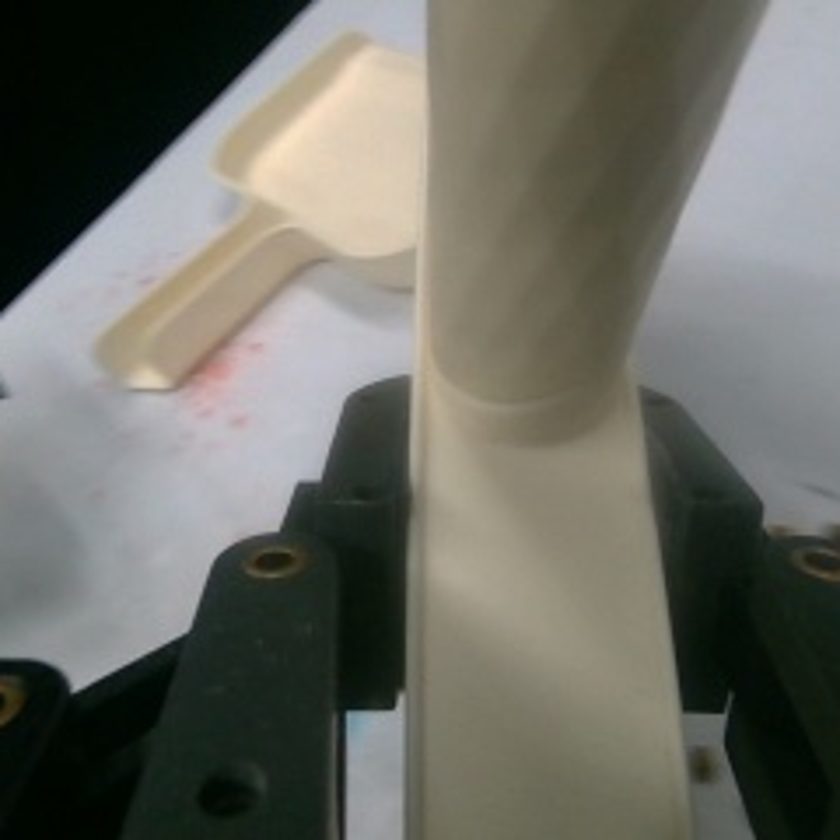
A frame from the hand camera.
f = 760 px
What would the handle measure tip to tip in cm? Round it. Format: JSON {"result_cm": 8}
